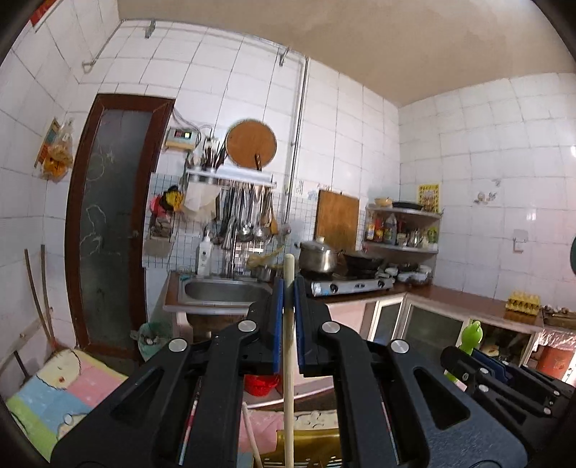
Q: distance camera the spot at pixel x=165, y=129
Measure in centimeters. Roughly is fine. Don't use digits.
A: one hundred eighteen centimetres
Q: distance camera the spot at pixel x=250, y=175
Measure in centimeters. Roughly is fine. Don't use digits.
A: one hundred forty-two centimetres
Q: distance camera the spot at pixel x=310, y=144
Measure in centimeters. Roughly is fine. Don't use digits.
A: one hundred sixty-six centimetres
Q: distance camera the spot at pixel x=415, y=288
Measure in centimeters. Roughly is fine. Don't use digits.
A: one hundred fifty-five centimetres
